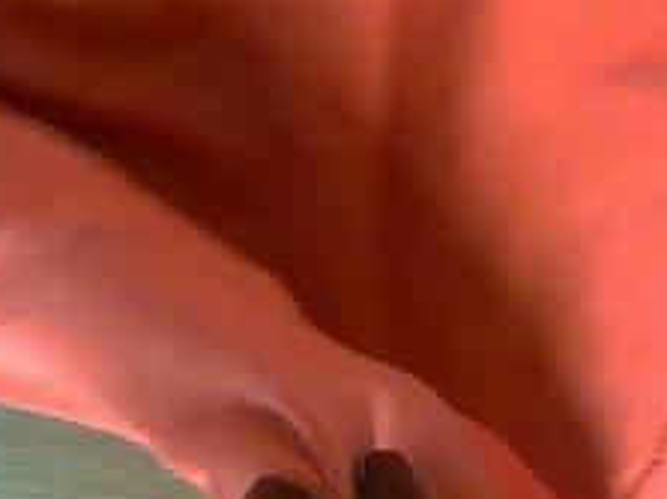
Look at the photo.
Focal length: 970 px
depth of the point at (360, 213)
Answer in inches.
Roughly 7.8in
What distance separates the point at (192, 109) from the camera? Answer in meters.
Roughly 0.195m
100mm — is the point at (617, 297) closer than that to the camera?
No
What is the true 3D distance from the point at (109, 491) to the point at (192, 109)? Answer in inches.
Roughly 3.7in
